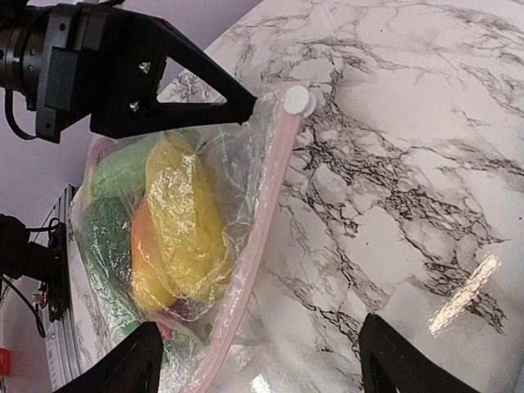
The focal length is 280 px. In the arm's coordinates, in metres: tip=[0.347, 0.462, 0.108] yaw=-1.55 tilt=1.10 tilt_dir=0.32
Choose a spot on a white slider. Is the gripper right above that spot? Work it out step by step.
White slider: pixel (296, 101)
Spot straight below the gripper: (331, 338)
Error right in the image ≈ 0.023 m (as if seen from straight overhead; perspective puts the point's pixel left of the landing spot)
Error up in the image ≈ 0.108 m
Image right, in the arm's axes = (cos(yaw), sin(yaw)) = (cos(-1.55), sin(-1.55)) = (0.021, -1.000)
Image up, in the arm's axes = (-sin(yaw), cos(yaw)) = (1.000, 0.021)
Move = error right · image right + error up · image up = 0.023 · (0.021, -1.000) + 0.108 · (1.000, 0.021) = (0.108, -0.021) m
Goal = tip + move = (0.347, 0.462) + (0.108, -0.021) = (0.455, 0.441) m
Length of the move = √(0.108² + (-0.021)²) = 0.110 m
Lined up (within 0.02 m)? 0.110 ≥ 0.02, so no
